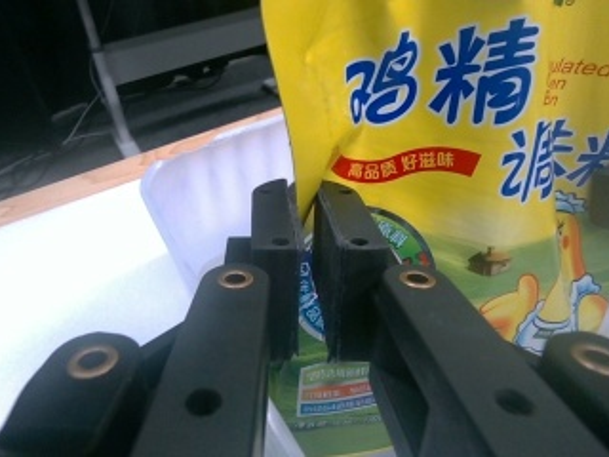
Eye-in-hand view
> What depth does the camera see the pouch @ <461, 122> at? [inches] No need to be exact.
About 4 inches
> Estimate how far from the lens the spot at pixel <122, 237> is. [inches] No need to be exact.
About 11 inches
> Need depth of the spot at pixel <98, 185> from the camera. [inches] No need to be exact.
About 13 inches
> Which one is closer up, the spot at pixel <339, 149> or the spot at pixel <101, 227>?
The spot at pixel <339, 149>
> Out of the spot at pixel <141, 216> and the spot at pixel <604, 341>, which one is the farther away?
The spot at pixel <141, 216>
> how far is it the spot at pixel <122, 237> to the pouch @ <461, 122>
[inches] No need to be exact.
About 9 inches
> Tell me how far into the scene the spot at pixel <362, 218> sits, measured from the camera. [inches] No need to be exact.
About 4 inches
